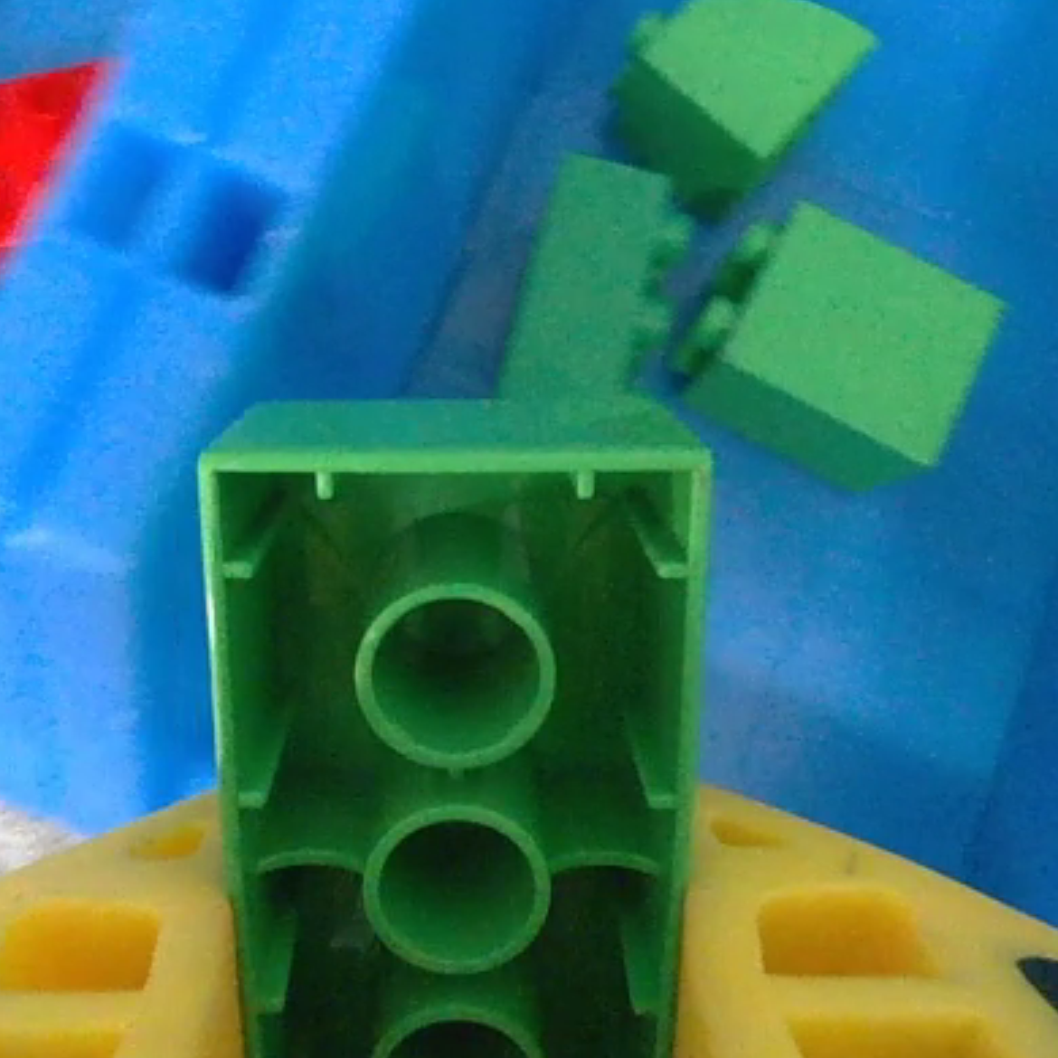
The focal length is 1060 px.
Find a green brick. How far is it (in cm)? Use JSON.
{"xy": [454, 584], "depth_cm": 6.8}
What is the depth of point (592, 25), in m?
0.216
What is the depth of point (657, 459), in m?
0.065
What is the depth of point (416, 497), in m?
0.081
